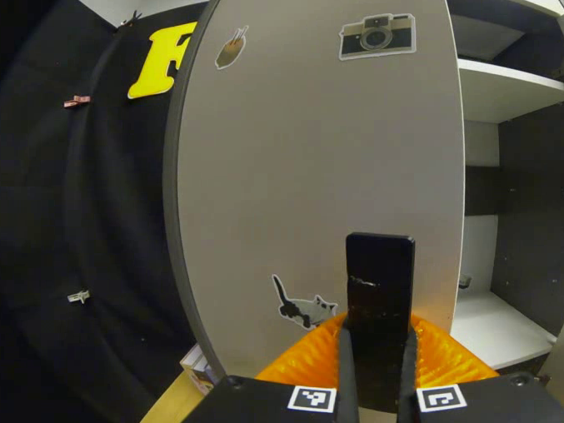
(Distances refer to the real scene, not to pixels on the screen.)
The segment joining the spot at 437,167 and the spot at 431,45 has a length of 0.09 m.
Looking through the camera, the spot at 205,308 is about 0.20 m away.
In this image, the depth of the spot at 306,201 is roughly 0.15 m.
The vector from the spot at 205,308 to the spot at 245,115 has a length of 0.16 m.
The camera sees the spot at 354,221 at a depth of 0.14 m.
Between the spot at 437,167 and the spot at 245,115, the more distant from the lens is the spot at 245,115.
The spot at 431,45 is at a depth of 0.11 m.
